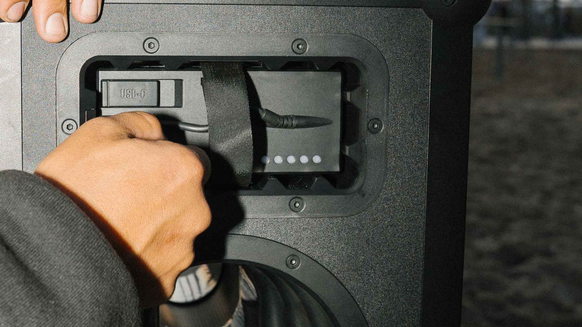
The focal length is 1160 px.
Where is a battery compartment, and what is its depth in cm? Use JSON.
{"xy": [265, 89], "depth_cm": 72.3}
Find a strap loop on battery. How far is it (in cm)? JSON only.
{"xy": [227, 122], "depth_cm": 68.8}
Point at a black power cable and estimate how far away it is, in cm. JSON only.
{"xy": [264, 118], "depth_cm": 71.0}
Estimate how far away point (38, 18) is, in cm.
68.1
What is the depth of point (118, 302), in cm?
60.1
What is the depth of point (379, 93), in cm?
71.7
